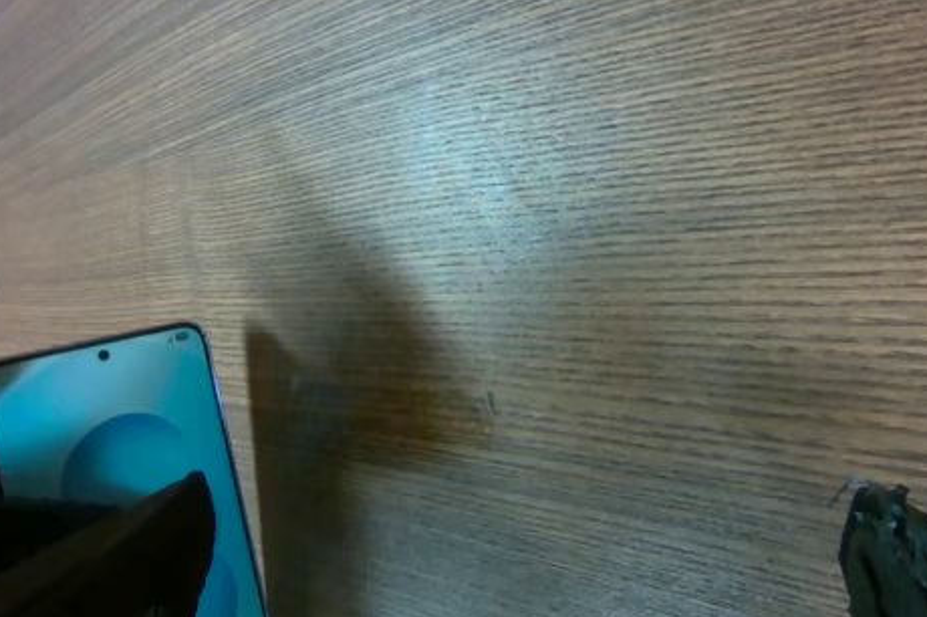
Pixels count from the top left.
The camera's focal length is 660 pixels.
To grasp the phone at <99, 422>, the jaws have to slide left.
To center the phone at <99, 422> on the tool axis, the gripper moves 4.4 inches to the left and 1.3 inches down.
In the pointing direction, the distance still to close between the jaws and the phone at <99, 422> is 2.5 inches.
